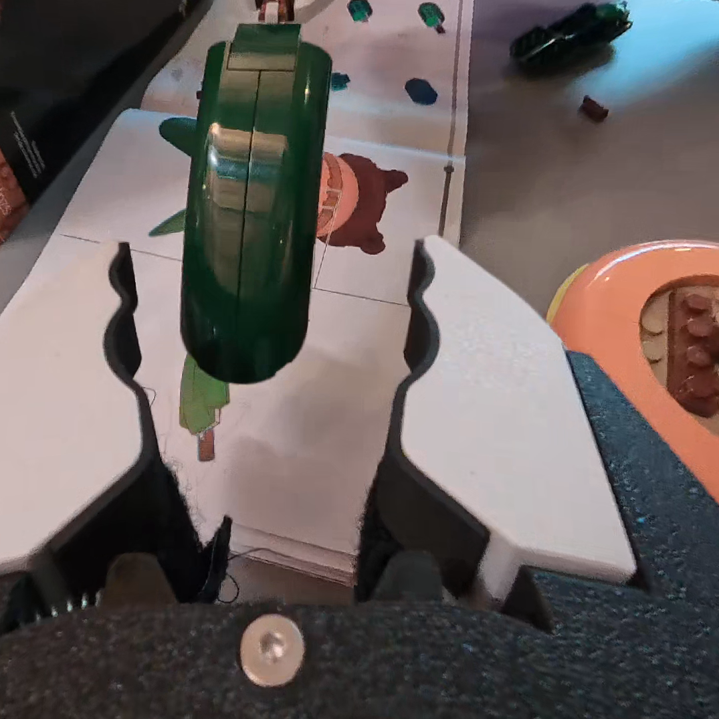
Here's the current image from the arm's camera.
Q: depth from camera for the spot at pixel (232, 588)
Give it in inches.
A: 6.5 inches
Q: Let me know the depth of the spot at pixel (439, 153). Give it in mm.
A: 263 millimeters
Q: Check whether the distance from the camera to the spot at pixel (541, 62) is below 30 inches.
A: Yes
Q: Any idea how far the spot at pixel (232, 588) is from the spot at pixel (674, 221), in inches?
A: 9.4 inches
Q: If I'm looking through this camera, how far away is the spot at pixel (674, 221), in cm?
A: 25.9 centimeters
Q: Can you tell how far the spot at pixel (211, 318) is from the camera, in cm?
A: 12.0 centimeters
